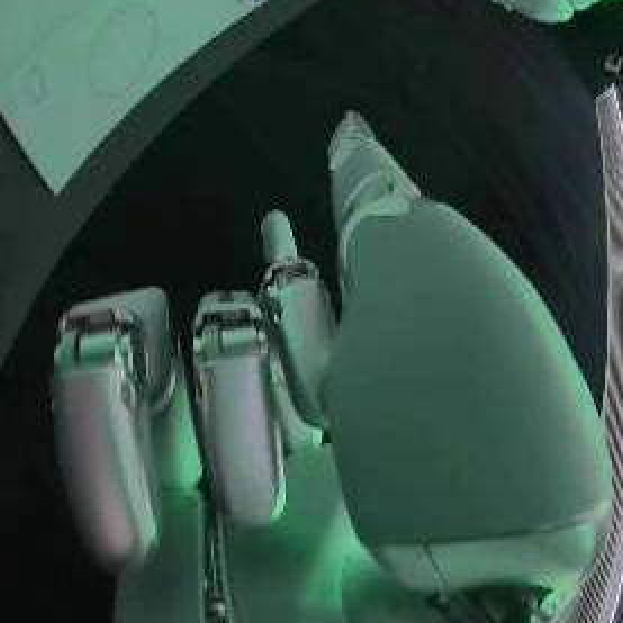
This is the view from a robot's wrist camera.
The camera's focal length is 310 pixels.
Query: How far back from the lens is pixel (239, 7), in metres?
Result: 0.252 metres
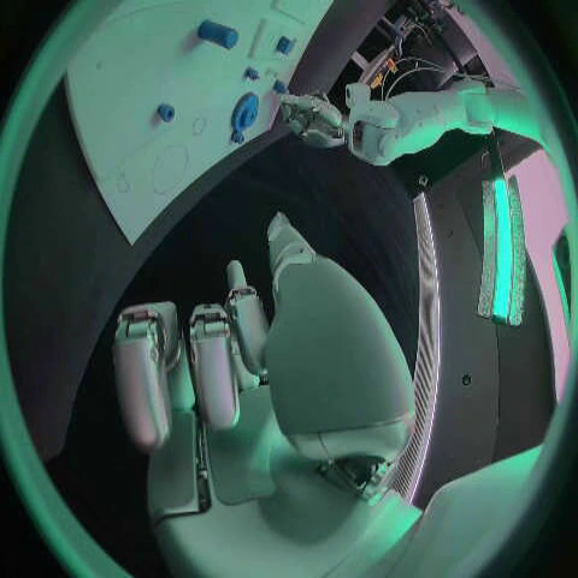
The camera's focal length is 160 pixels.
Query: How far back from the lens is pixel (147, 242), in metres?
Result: 0.217 metres
